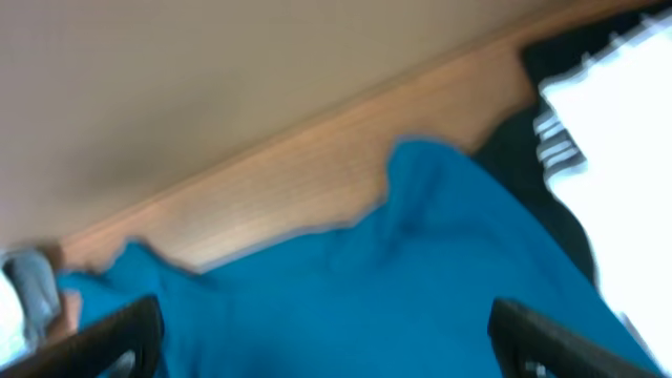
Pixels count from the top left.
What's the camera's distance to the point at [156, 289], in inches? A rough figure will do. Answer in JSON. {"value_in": 20}
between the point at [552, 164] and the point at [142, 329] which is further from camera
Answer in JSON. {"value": "point at [552, 164]"}
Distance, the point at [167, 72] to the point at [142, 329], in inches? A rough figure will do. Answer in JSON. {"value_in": 11}
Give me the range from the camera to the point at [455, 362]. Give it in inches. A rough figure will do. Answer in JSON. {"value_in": 13}
